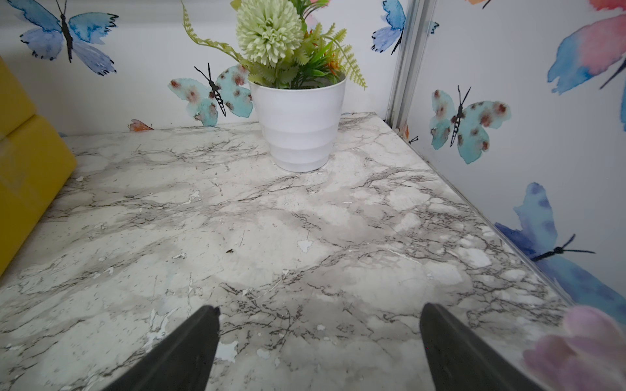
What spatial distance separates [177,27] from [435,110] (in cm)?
45.7

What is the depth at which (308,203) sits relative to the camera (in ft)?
0.916

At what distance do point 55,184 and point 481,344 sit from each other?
0.449 meters

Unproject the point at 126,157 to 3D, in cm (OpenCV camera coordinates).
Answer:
(-30.6, -5.6, 35.5)

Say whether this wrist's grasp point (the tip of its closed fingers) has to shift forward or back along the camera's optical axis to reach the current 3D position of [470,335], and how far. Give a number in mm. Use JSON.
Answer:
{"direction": "back", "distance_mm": 24}

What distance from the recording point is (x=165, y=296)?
191 mm

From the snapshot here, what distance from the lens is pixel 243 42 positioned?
21.6 cm

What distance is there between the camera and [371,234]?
24.4cm

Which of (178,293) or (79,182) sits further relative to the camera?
(79,182)

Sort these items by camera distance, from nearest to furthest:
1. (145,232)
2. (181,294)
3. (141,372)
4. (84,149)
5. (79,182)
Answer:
(141,372) < (181,294) < (145,232) < (79,182) < (84,149)

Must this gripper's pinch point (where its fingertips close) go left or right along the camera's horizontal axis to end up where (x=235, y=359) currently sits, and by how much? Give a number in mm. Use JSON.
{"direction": "left", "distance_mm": 58}

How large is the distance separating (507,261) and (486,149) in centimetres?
16.4

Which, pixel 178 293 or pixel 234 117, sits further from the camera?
pixel 234 117

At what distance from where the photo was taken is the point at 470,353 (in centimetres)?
6.6

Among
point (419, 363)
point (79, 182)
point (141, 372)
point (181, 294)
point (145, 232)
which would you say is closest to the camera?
point (141, 372)

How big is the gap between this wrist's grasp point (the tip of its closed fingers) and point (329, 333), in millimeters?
93

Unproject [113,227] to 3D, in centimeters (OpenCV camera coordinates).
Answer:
(-22.7, 3.6, 24.8)

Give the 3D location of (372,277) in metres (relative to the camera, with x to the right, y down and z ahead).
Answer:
(0.054, 0.073, 0.206)

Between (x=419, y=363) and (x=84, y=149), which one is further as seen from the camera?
(x=84, y=149)

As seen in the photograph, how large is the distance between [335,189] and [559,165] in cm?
24.7

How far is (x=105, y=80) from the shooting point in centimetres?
37.1

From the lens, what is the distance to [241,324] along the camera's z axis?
0.176 m

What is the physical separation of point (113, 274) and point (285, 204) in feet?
0.586

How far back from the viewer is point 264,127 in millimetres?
291

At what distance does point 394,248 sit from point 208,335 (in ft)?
0.619

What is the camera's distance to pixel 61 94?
36.9 centimetres

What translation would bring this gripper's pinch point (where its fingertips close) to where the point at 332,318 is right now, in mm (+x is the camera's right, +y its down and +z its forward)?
(14, 44, 84)
